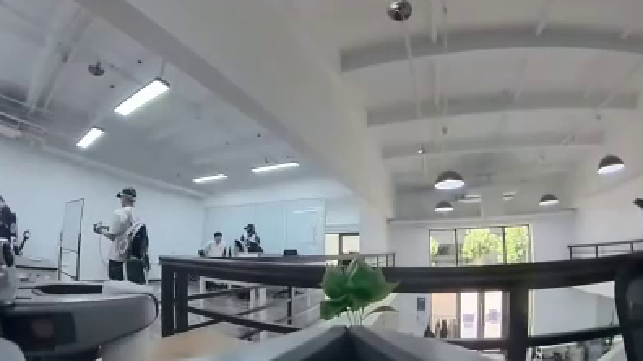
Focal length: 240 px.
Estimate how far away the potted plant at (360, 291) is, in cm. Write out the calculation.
Real size ~ 13.9 cm
Edges: (321, 288), (391, 294)
Size in pixels = sqrt((391 - 321)**2 + (294 - 288)**2) = 70 px
Distance = focal length * real size / size in pixels = 240 * 13.9 / 70 = 47.7 cm
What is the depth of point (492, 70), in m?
3.081
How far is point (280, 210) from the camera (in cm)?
571.3
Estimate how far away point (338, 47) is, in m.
2.969
